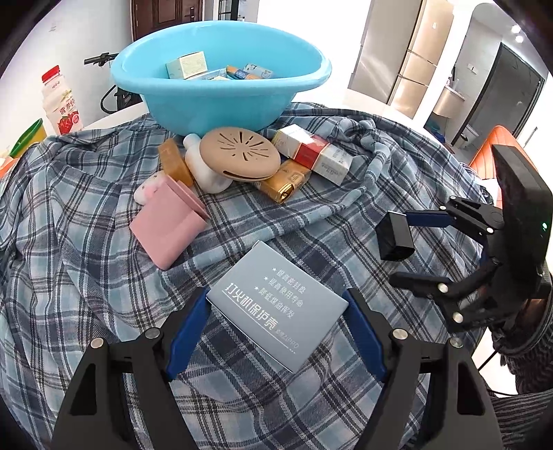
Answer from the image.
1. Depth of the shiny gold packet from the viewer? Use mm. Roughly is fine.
210 mm
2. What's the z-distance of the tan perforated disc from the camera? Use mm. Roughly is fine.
183 mm
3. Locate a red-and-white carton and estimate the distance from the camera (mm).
(311, 152), 209 mm
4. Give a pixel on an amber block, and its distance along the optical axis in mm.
(175, 162), 185 mm
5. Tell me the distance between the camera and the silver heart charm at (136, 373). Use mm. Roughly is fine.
not visible
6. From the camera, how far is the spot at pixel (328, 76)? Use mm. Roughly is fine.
201 mm
